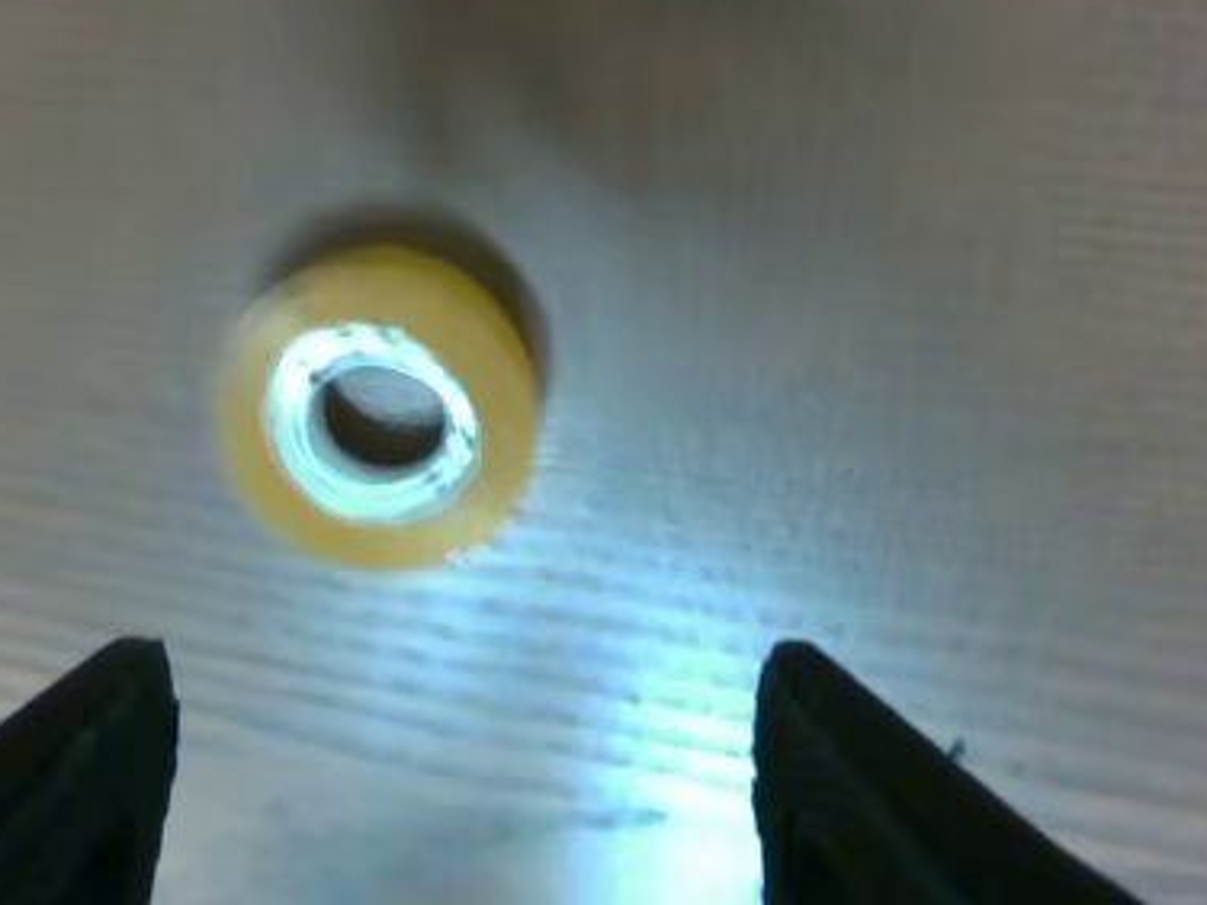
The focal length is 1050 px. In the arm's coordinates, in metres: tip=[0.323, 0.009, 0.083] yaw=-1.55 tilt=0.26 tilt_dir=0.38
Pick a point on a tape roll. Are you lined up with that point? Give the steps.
Tape roll: pixel (383, 309)
Spot straight below the gripper: (493, 433)
Error right in the picture ≈ -0.019 m
Error up in the picture ≈ 0.020 m
Picture right, in the arm's axes = (cos(yaw), sin(yaw)) = (cos(-1.55), sin(-1.55)) = (0.021, -1.000)
Picture up, in the arm's axes = (-sin(yaw), cos(yaw)) = (1.000, 0.021)
Move = error right × picture right + error up × picture up = -0.019 × (0.021, -1.000) + 0.020 × (1.000, 0.021) = (0.020, 0.019) m
Goal = tip + move = (0.323, 0.009) + (0.020, 0.019) = (0.343, 0.028) m
Distance to move = √(0.020² + 0.019²) = 0.028 m
Lined up (within 0.02 m)? 0.028 ≥ 0.02, so no
